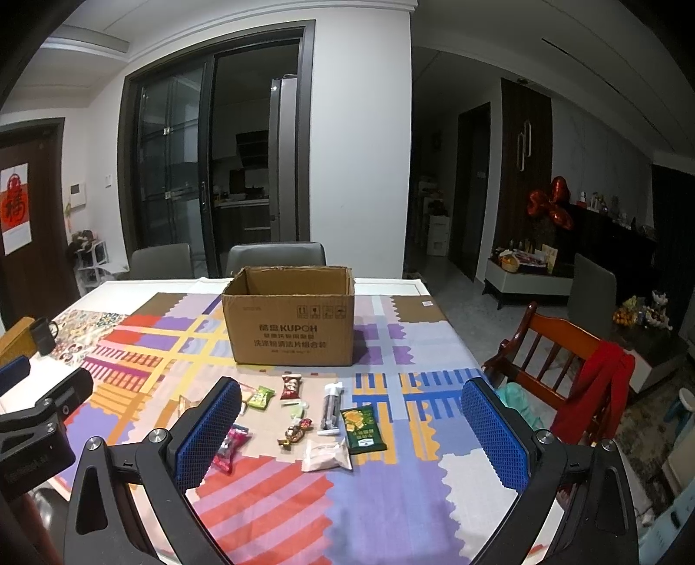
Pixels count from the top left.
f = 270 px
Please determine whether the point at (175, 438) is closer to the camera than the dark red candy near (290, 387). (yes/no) Yes.
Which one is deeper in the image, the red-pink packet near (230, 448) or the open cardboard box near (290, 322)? The open cardboard box.
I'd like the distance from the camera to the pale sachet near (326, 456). 30.6 cm.
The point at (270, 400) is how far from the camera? 41.9 cm.
